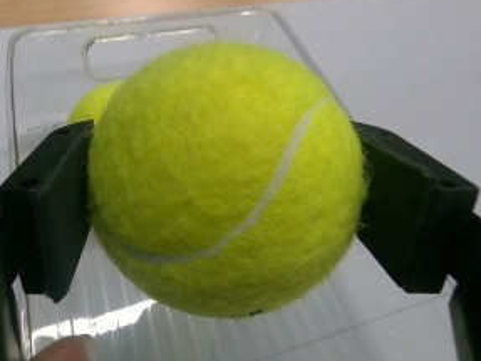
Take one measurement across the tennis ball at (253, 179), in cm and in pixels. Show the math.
True size: about 6.8 cm
Edges: (89, 179), (364, 179)
Size in the image = 364 - 89 = 275 px
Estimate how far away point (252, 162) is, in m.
0.075
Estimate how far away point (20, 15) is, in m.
0.360
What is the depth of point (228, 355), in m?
0.184
